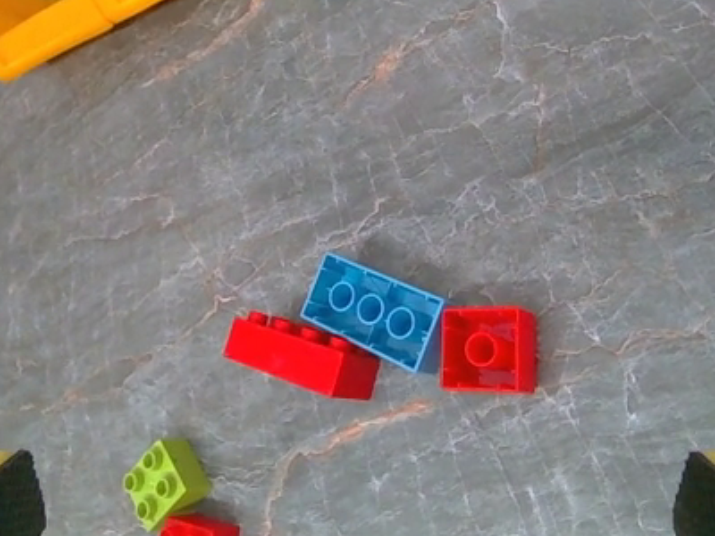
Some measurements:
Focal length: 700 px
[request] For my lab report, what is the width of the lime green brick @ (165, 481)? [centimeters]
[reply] 3.6 centimeters
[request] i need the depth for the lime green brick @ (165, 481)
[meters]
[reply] 0.332 meters
